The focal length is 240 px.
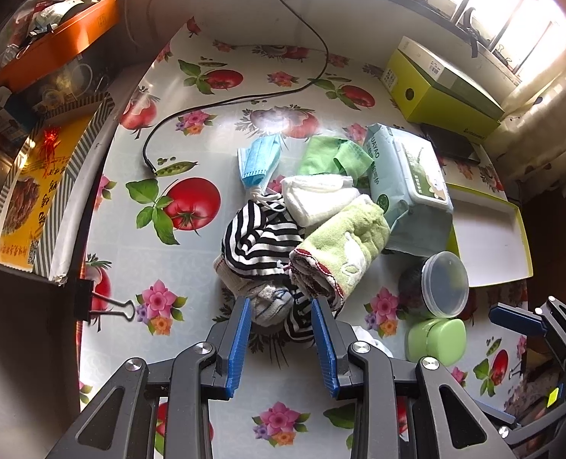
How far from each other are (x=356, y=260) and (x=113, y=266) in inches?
10.01

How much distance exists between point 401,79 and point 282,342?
0.49 meters

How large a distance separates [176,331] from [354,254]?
0.18 metres

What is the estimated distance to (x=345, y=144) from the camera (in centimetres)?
27.2

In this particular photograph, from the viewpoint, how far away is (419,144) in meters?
0.26

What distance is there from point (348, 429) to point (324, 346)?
20.6 centimetres

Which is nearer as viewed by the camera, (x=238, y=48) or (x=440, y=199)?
(x=440, y=199)

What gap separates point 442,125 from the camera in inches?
14.57

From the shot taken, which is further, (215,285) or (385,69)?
(385,69)

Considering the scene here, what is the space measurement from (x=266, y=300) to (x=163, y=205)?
164 millimetres

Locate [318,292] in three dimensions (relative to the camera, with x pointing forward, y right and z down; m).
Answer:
(0.171, 0.027, 0.048)

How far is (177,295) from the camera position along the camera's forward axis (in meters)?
0.21

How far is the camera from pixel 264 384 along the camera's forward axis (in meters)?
0.19

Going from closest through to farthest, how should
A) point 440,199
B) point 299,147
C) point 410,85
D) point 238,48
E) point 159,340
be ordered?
point 159,340 → point 440,199 → point 299,147 → point 410,85 → point 238,48

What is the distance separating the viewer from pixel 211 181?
10.46 inches

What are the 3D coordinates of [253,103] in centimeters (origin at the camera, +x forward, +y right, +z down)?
(32.5, -4.5, -19.8)

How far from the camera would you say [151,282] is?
0.22 metres

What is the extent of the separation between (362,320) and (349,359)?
6.89 inches

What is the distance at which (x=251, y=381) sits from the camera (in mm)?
194

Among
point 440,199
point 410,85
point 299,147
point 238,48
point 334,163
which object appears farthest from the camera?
point 238,48

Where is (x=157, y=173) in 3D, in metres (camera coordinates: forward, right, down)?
(0.260, -0.157, -0.073)

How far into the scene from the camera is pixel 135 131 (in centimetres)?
26.4

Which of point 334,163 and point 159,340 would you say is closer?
point 159,340
